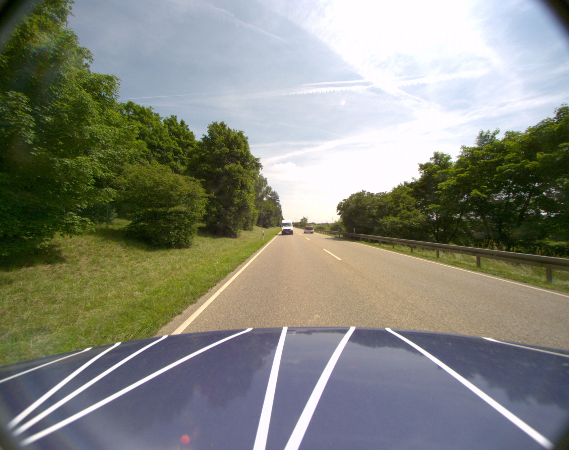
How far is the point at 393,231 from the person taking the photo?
18346 mm

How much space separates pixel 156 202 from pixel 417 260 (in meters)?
14.5

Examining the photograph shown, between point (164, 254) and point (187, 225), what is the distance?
2720mm

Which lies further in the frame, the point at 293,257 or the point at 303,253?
the point at 303,253

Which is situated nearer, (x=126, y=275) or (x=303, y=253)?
(x=126, y=275)

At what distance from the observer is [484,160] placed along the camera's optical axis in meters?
16.5

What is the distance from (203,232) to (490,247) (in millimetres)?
27663

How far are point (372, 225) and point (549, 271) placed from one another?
1514cm

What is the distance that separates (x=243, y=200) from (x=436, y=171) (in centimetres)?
2235

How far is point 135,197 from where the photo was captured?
11.2 m

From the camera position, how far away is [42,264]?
23.0 feet

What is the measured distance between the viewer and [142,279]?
730 centimetres

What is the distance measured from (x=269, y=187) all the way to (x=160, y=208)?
42.5 meters

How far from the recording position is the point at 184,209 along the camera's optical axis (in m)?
12.8

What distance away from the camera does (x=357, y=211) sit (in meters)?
23.1

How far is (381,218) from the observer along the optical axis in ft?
65.9

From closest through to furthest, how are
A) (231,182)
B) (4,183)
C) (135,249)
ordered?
(4,183) < (135,249) < (231,182)

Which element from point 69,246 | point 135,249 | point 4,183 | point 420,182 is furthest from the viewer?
point 420,182

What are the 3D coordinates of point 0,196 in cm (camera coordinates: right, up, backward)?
(-796, 85, -558)

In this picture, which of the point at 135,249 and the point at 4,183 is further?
the point at 135,249

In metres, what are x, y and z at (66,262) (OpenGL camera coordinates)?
(-8.43, -1.37, -7.70)

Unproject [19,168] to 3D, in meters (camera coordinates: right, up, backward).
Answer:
(-8.23, 1.82, -6.18)

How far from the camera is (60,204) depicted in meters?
7.81
